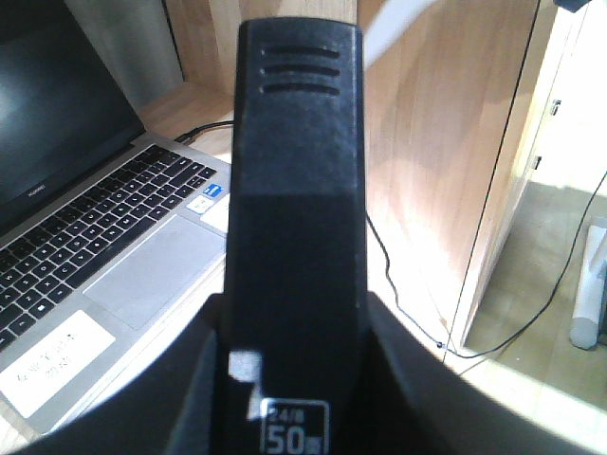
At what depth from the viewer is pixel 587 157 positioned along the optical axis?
163.9cm

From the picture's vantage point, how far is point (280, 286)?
9.0 centimetres

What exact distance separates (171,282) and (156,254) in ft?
0.131

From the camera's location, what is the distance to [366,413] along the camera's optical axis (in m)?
0.068

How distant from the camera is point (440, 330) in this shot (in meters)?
0.972

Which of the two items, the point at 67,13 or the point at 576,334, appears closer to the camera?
the point at 67,13

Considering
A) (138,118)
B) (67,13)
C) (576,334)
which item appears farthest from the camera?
(576,334)

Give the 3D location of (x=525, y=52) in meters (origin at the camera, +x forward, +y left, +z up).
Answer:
(0.560, -0.275, 0.184)

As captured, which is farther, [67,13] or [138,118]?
[138,118]

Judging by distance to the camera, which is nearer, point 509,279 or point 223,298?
point 223,298

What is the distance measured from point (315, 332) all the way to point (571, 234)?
1.557 m

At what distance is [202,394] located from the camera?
0.247 ft

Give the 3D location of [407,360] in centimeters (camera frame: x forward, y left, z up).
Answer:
(7.9, -1.9, -2.6)

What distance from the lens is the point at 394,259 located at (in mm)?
917

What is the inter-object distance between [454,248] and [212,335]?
30.60 inches

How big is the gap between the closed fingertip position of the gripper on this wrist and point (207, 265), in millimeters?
336

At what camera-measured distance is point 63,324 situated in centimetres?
40.4

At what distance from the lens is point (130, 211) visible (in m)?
0.505

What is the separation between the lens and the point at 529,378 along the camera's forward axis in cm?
110.4

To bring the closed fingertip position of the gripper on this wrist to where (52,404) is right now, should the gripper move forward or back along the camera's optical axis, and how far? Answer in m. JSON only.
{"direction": "forward", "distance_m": 0.235}

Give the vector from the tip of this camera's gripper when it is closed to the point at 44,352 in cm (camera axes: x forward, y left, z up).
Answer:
(26.4, 20.3, -8.8)

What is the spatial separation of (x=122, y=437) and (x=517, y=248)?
149.3 centimetres

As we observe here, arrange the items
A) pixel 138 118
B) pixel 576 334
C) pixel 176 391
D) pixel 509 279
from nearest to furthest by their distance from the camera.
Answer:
1. pixel 176 391
2. pixel 138 118
3. pixel 576 334
4. pixel 509 279

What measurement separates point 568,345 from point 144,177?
1105mm

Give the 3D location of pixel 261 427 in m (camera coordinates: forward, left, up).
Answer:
(0.064, 0.004, -0.030)

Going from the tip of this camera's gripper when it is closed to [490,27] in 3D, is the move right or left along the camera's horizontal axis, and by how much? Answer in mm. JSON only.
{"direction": "right", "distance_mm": 235}

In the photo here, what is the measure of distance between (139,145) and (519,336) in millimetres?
1041
